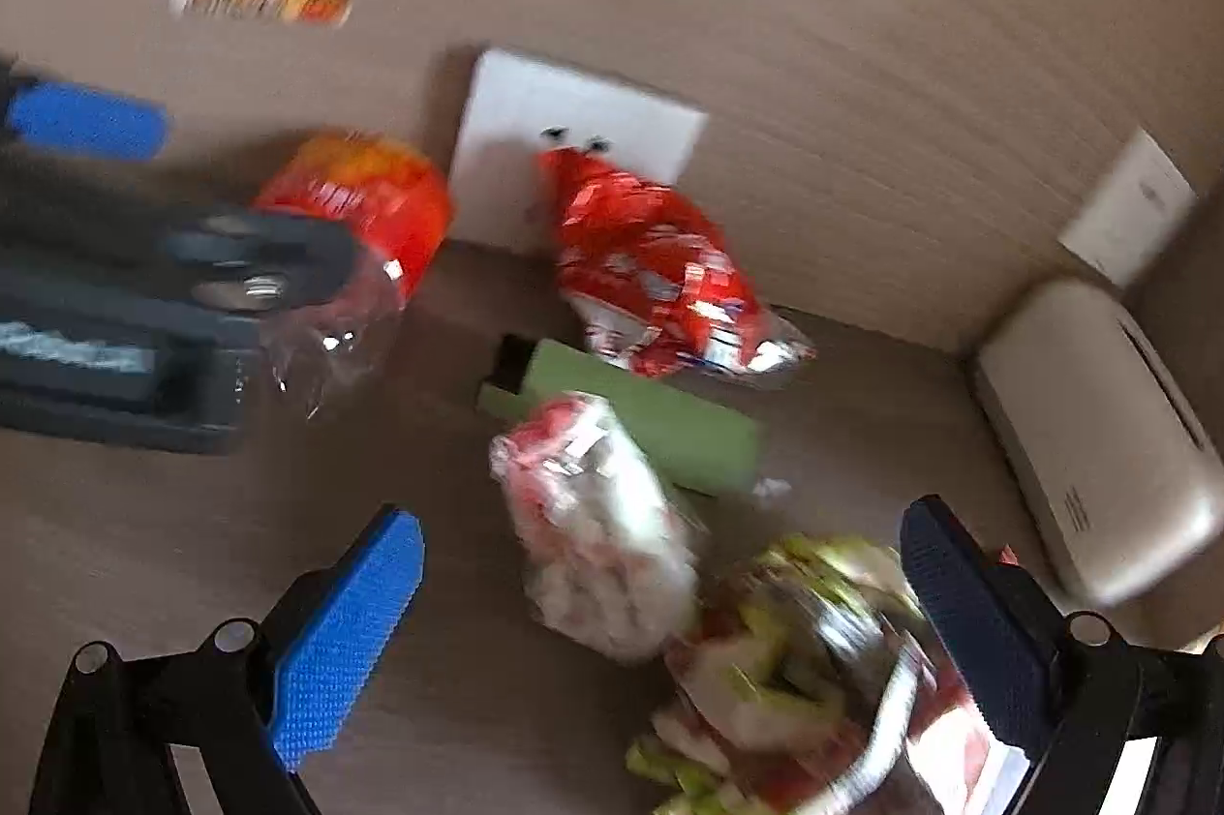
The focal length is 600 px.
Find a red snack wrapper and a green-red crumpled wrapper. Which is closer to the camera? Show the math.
Red snack wrapper: at (654, 283), depth: about 18.6 cm
Green-red crumpled wrapper: at (799, 689), depth: about 10.5 cm
Comparison: 10.5 < 18.6
Closer: green-red crumpled wrapper
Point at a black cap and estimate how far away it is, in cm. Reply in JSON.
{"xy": [512, 361], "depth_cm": 17.9}
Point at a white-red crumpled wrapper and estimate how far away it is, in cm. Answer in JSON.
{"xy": [596, 515], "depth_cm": 12.8}
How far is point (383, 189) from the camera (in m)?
0.175
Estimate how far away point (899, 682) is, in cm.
10.1
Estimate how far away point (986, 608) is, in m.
0.074
